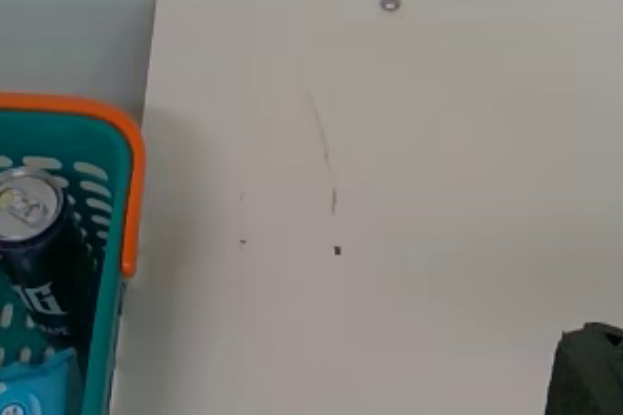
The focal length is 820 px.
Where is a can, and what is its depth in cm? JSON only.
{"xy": [24, 213], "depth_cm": 49.9}
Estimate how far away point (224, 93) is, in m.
0.557
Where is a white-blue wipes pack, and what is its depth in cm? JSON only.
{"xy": [15, 409], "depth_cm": 54.4}
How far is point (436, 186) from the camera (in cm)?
52.4
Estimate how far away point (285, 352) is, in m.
0.472
